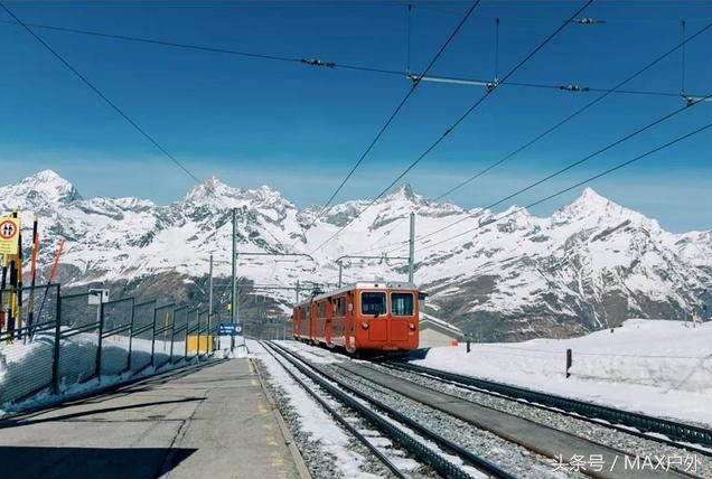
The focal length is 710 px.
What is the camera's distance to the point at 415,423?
11.5 metres

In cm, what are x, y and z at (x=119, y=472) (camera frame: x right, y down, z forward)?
(-267, 263, 796)

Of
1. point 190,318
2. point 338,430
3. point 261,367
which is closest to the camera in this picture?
point 338,430

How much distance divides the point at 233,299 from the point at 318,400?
1224 inches

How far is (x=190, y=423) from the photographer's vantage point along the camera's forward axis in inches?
456

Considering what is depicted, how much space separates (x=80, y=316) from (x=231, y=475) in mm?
10326

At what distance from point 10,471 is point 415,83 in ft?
41.8

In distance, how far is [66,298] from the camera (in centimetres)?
1511

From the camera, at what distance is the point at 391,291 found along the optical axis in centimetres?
2994

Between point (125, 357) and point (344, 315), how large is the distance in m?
13.0

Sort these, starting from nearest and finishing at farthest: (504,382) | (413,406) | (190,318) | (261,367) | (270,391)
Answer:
(413,406)
(270,391)
(504,382)
(261,367)
(190,318)

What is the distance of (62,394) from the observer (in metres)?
14.4

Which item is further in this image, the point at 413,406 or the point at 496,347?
the point at 496,347

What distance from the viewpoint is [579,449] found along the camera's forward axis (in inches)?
401

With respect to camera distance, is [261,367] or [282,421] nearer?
[282,421]

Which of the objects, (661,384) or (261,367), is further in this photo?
(261,367)

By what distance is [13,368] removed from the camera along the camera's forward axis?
12.6 meters

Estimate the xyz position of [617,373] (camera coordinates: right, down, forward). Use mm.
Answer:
(7303, 3740, 19718)

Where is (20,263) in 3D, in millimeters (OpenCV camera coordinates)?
(-8938, 644, 18812)

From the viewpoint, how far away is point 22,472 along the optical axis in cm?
781

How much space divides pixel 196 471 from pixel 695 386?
1304 centimetres

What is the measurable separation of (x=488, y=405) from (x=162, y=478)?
29.5 feet

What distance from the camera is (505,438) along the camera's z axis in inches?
430
